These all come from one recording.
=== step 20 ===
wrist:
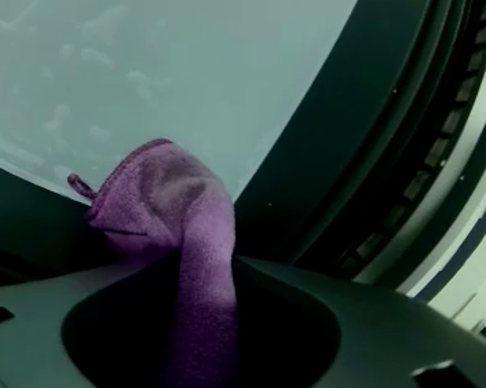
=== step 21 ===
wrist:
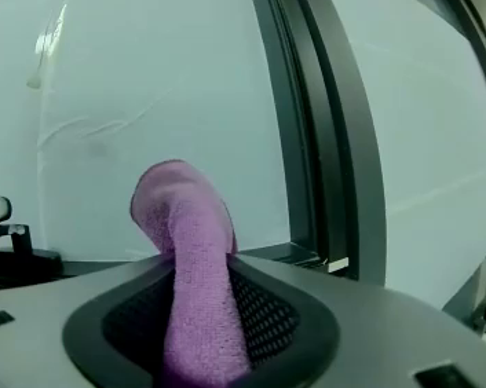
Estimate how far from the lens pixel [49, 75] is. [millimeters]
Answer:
around 220 millimeters
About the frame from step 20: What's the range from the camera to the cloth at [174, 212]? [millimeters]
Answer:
around 105 millimeters
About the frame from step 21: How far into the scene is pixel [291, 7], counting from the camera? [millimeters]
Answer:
around 237 millimeters
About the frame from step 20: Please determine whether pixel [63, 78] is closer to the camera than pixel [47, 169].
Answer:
yes
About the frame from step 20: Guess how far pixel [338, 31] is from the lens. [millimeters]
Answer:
around 98 millimeters
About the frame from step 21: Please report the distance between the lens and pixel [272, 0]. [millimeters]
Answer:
around 245 millimeters
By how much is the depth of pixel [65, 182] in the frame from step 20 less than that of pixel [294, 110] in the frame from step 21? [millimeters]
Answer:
174 millimeters
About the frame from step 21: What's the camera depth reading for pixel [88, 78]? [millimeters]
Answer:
around 242 millimeters
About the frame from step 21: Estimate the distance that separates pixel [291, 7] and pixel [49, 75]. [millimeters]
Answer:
around 415 millimeters
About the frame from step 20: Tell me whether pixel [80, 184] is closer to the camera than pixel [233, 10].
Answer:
no
